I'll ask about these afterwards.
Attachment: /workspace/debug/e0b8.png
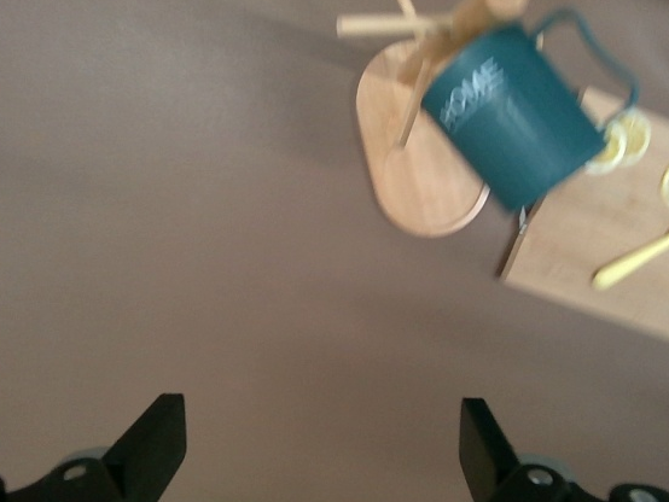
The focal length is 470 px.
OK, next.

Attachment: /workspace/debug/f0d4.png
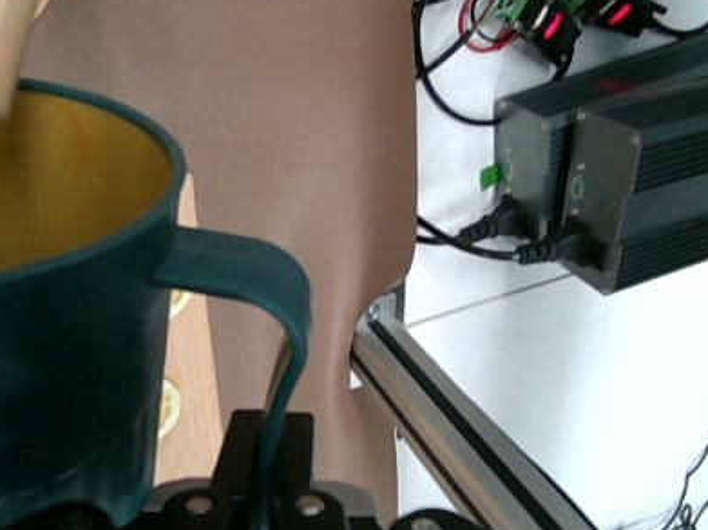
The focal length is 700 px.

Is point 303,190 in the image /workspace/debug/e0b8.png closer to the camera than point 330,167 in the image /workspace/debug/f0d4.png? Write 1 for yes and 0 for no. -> 0
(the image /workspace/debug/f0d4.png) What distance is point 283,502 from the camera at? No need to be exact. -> 125 millimetres
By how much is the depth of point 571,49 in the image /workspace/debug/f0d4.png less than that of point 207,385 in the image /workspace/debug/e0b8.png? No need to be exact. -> 93 millimetres
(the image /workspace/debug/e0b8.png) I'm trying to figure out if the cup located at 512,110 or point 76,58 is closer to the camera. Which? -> the cup located at 512,110
